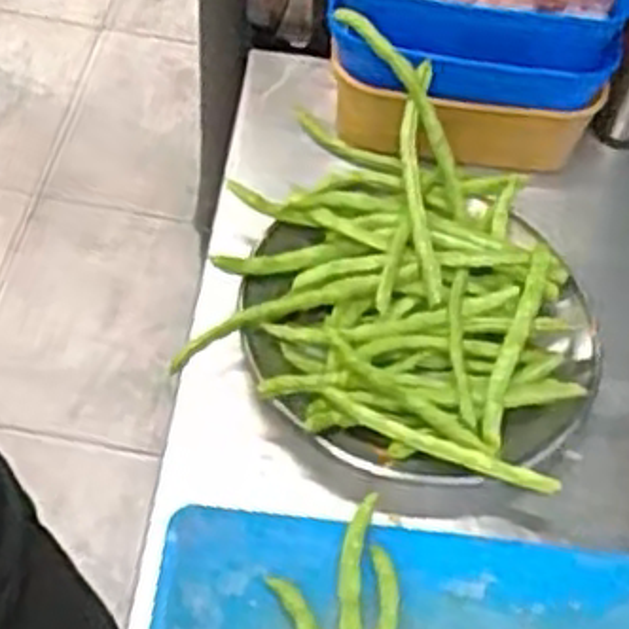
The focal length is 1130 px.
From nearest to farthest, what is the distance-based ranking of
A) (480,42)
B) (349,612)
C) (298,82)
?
(349,612)
(480,42)
(298,82)

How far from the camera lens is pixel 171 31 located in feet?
6.786

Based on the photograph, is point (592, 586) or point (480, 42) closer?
point (592, 586)

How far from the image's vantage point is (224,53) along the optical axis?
2.987 feet

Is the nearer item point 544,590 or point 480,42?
point 544,590

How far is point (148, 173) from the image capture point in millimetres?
1859

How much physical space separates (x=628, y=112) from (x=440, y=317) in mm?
236

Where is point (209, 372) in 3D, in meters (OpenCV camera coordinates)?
(-0.065, 0.034, 0.708)

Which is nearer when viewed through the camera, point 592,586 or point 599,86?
point 592,586

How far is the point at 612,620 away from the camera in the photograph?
0.639 meters

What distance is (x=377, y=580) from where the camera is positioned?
2.063ft

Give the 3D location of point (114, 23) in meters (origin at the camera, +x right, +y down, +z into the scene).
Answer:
(-0.379, -0.550, 2.087)

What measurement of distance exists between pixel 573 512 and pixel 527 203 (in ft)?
0.724

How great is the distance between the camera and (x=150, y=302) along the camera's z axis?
1.746 metres

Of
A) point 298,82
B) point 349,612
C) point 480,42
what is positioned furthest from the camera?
point 298,82

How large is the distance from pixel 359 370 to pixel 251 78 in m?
0.311

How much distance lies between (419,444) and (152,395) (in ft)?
3.320

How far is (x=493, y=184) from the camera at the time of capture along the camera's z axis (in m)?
0.770

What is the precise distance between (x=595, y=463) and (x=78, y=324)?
116.5 centimetres

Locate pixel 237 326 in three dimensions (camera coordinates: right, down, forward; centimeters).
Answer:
(-4.7, 0.6, 69.9)

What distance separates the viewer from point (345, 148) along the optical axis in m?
0.825

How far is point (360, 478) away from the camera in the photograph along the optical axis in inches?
26.97

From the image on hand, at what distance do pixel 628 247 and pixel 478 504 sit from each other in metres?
0.226
